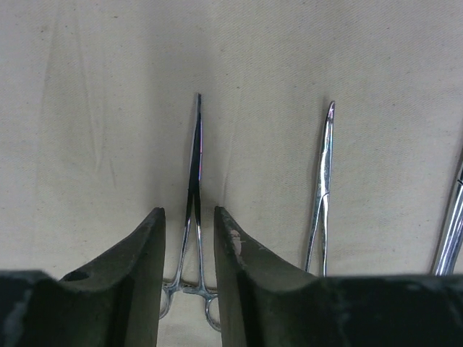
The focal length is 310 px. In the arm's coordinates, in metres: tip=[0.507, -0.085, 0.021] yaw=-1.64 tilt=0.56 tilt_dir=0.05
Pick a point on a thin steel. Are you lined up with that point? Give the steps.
Thin steel: pixel (176, 285)
Where the gripper would land: (189, 212)
Gap right in the picture: about -0.007 m
Gap up in the picture: about -0.045 m
Picture right, in the arm's axes = (cos(yaw), sin(yaw)) = (cos(-1.64), sin(-1.64)) = (-0.069, -0.998)
Picture up, in the arm's axes = (-sin(yaw), cos(yaw)) = (0.998, -0.069)
Move = gap right * picture right + gap up * picture up = -0.007 * (-0.069, -0.998) + (-0.045) * (0.998, -0.069) = (-0.044, 0.010) m
New position = tip + move = (0.507, -0.085) + (-0.044, 0.010) = (0.463, -0.075) m
Length of the move = sqrt((-0.044)^2 + 0.010^2) = 0.045 m
Lined up (within 0.02 m)? 0.045 >= 0.02, so no
